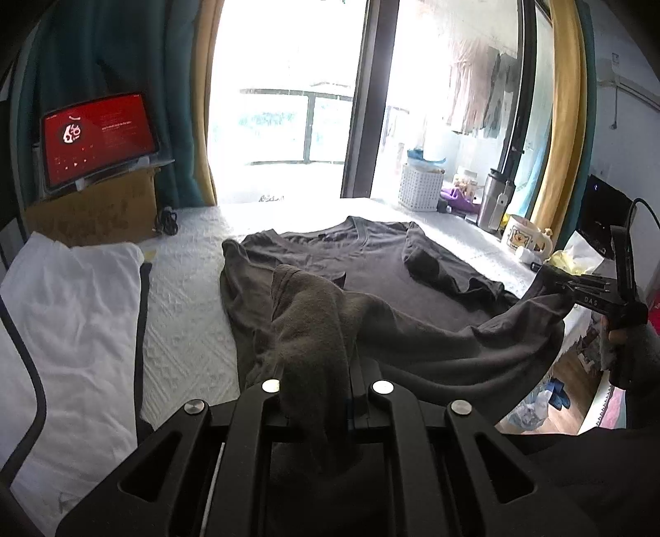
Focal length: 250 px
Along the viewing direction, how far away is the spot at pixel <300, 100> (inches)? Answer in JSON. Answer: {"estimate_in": 64.2}
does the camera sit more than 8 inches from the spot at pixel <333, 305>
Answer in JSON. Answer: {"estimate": false}
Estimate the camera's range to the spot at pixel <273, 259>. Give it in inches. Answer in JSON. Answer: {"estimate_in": 14.7}
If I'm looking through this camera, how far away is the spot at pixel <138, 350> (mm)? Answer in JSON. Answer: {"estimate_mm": 200}
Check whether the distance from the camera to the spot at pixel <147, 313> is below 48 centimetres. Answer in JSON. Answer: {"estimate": true}
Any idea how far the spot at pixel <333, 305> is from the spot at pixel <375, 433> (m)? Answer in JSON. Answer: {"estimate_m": 0.055}
